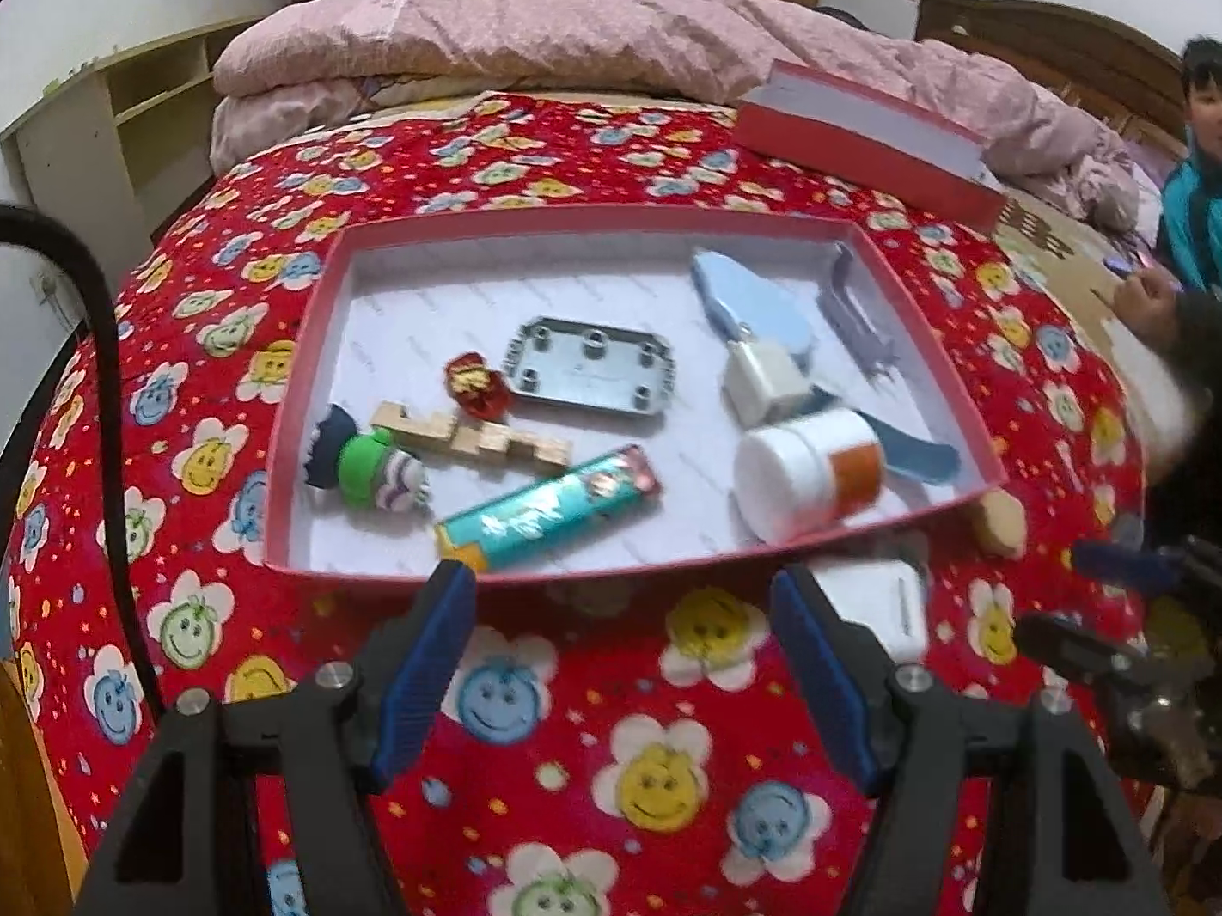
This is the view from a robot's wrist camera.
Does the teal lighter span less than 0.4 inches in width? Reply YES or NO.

NO

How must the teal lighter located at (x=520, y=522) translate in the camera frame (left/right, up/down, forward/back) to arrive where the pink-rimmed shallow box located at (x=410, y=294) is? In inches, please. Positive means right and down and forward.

(-2.8, -3.9, 2.7)

